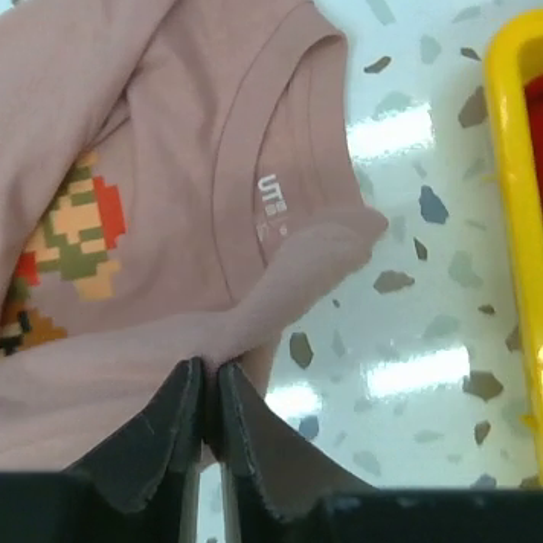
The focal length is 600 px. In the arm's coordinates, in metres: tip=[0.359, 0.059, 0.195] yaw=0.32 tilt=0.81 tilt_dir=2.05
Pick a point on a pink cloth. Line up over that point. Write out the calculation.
Pink cloth: at (148, 113)
Spot straight below the gripper: (265, 304)
Error right in the image ≈ -0.063 m
Error up in the image ≈ 0.104 m
Image right, in the arm's axes = (cos(yaw), sin(yaw)) = (cos(0.32), sin(0.32)) = (0.949, 0.315)
Image up, in the arm's axes = (-sin(yaw), cos(yaw)) = (-0.315, 0.949)
Move = error right × image right + error up × image up = -0.063 × (0.949, 0.315) + 0.104 × (-0.315, 0.949) = (-0.093, 0.079) m
Goal = tip + move = (0.359, 0.059) + (-0.093, 0.079) = (0.266, 0.138) m
Distance to move = √((-0.093)² + 0.079²) = 0.122 m
Lined up already (within 0.02 m)? 0.122 ≥ 0.02, so no
